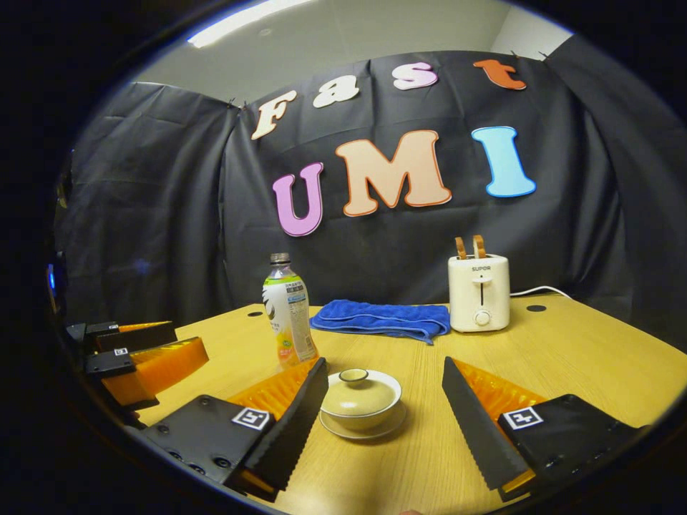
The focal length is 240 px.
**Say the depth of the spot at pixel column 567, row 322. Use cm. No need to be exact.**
28 cm

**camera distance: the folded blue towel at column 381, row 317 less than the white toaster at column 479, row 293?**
no

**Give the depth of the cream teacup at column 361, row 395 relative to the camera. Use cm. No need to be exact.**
17 cm

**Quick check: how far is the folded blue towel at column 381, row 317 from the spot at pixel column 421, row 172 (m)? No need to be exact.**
0.56 m

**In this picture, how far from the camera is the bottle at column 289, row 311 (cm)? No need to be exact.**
29 cm

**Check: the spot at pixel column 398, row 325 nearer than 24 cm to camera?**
no

